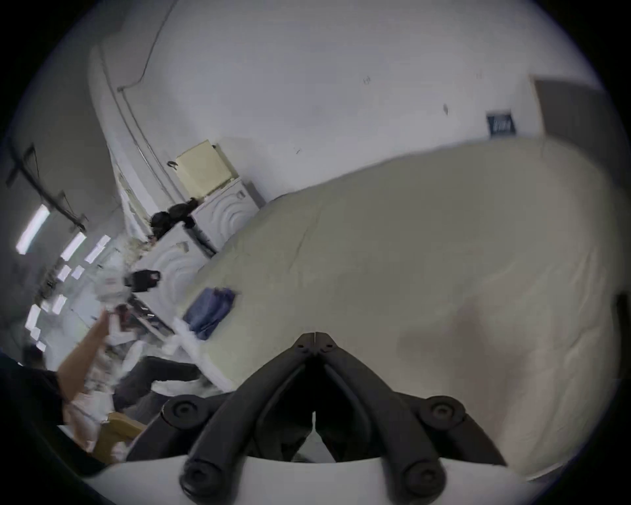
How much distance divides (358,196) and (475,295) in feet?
1.892

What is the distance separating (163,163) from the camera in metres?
1.577

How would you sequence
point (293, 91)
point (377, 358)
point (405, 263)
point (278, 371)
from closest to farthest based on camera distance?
point (278, 371) → point (377, 358) → point (405, 263) → point (293, 91)

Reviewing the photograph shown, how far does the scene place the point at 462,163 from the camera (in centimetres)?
49.9

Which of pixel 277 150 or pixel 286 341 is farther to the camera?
pixel 277 150

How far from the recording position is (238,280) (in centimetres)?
66.1

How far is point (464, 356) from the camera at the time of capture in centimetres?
16.6

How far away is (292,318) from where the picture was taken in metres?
0.380

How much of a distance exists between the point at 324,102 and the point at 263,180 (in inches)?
34.86

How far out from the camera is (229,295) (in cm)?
56.8

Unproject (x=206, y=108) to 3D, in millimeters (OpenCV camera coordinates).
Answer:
(-1003, -1328, 1192)

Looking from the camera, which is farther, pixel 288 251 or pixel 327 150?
pixel 327 150

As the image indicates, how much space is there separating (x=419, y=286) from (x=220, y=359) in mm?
482

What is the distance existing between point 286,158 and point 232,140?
1.945ft

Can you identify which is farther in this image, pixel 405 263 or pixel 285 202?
pixel 285 202

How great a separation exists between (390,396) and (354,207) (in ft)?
2.080

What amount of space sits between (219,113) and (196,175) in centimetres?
59.0

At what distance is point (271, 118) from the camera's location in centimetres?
109.7

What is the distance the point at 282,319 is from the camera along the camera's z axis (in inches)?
15.46

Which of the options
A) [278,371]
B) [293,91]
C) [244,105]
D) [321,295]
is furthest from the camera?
[244,105]

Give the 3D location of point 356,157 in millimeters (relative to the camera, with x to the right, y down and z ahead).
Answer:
(259, -606, 1070)

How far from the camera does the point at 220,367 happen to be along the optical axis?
0.369 metres

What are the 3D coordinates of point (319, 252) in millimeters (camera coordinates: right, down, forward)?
(12, -1, 524)
